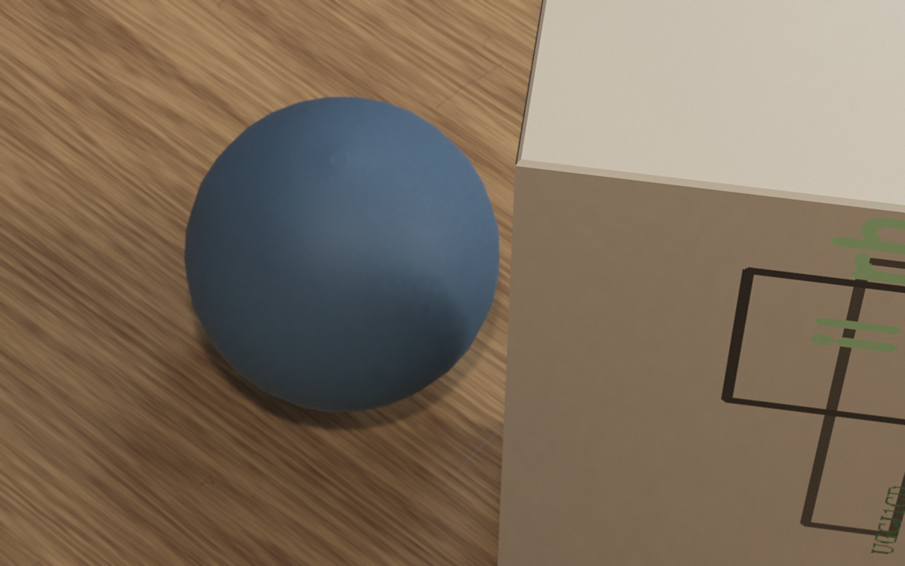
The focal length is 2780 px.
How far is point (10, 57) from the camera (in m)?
0.66
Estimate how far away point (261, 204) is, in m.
0.56
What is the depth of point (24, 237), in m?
0.63
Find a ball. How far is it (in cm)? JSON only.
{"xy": [342, 254], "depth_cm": 55.4}
